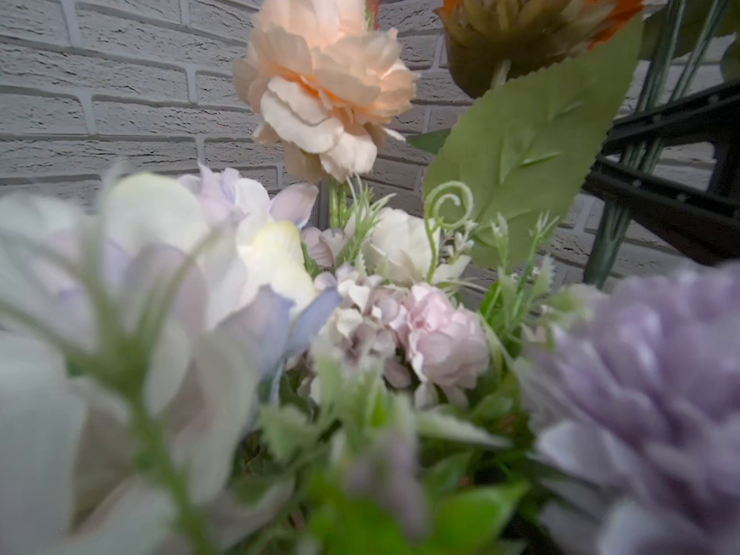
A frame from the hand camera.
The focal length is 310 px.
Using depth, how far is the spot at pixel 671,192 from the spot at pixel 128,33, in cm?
The distance is about 57.7 centimetres.

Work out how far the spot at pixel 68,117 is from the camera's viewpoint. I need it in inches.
Looks like 14.6 inches.

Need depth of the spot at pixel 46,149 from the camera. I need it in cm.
I'd estimate 36.2 centimetres.

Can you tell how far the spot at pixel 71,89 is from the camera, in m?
Depth: 0.365 metres.

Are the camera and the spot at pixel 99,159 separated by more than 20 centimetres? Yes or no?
Yes.

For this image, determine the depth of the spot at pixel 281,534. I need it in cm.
Depth: 5.2 centimetres.

